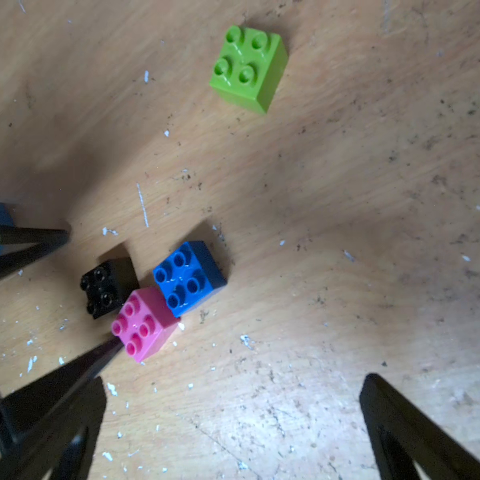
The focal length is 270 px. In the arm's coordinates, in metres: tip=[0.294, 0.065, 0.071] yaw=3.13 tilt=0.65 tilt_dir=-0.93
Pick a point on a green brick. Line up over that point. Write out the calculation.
Green brick: at (248, 66)
Where the gripper would land: (274, 338)
Gap right in the image ≈ -0.007 m
Gap up in the image ≈ 0.134 m
Image right, in the arm's axes = (cos(yaw), sin(yaw)) = (cos(3.13), sin(3.13)) = (-1.000, 0.012)
Image up, in the arm's axes = (-sin(yaw), cos(yaw)) = (-0.012, -1.000)
Move = gap right × image right + gap up × image up = -0.007 × (-1.000, 0.012) + 0.134 × (-0.012, -1.000) = (0.005, -0.134) m
New position = tip + move = (0.294, 0.065) + (0.005, -0.134) = (0.299, -0.069) m
Length of the move = √(0.005² + (-0.134)²) = 0.134 m
Already lined up (within 0.02 m)? 0.134 ≥ 0.02, so no
